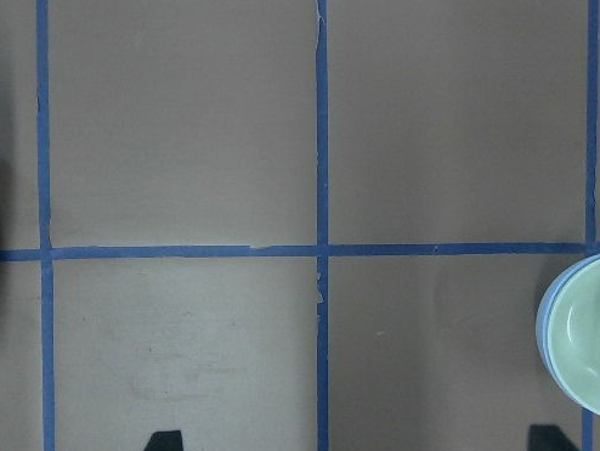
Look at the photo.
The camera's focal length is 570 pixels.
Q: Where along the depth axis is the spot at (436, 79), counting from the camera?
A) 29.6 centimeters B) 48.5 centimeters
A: B) 48.5 centimeters
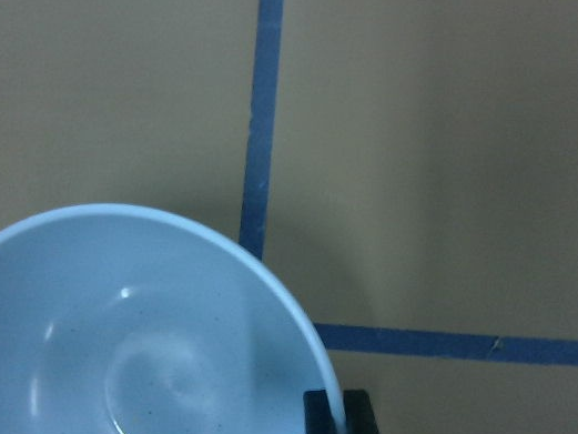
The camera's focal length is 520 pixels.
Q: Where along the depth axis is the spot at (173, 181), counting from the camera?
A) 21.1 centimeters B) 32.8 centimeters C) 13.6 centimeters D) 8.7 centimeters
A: A) 21.1 centimeters
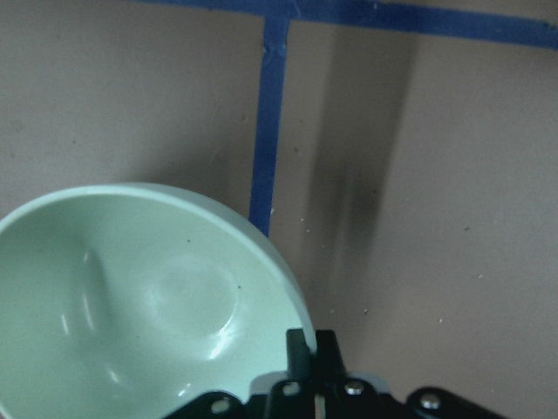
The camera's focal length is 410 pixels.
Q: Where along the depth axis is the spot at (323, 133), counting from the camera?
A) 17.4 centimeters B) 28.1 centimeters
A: A) 17.4 centimeters
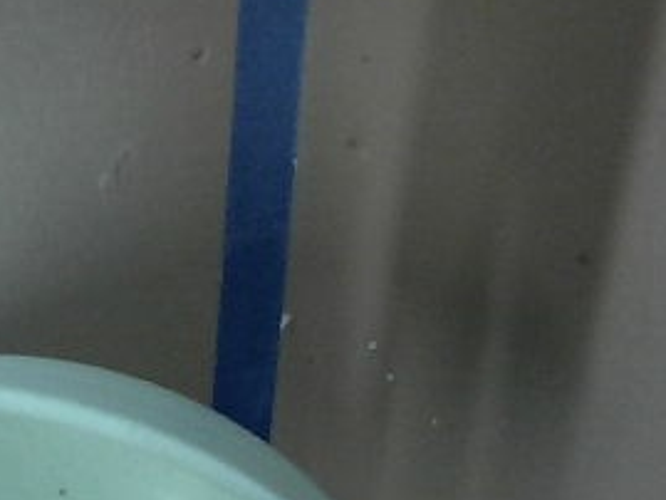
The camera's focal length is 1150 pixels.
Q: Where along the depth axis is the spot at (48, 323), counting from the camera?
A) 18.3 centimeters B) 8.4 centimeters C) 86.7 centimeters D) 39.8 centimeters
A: A) 18.3 centimeters
